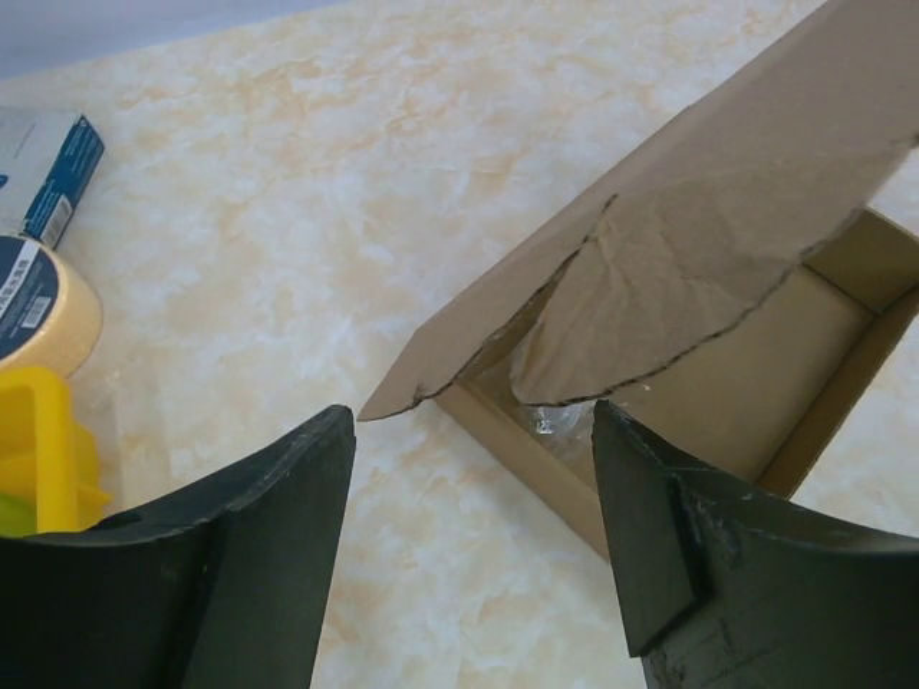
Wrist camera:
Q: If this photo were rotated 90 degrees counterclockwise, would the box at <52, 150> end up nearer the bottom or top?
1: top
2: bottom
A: 2: bottom
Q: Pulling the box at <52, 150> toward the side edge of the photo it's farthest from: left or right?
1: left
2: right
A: 2: right
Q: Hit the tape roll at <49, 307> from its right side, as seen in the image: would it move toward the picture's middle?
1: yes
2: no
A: 2: no
